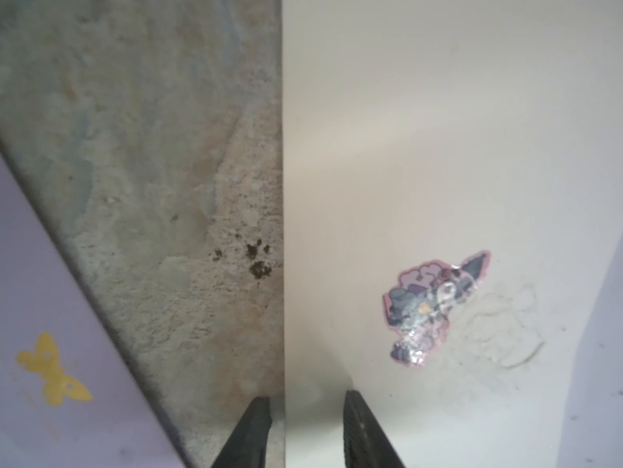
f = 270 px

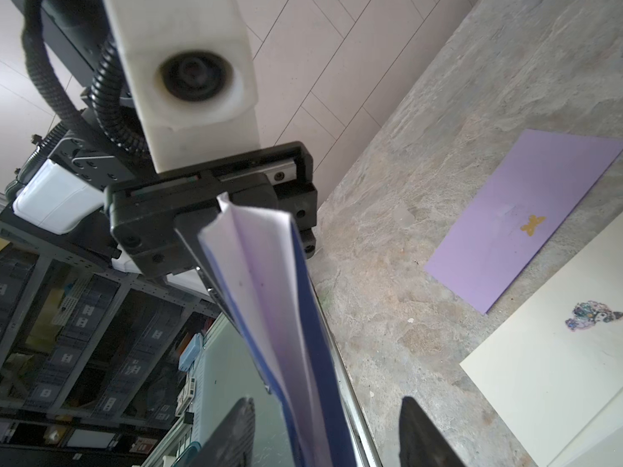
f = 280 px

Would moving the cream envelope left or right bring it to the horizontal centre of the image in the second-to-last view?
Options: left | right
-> left
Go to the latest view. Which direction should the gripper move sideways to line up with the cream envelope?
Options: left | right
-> right
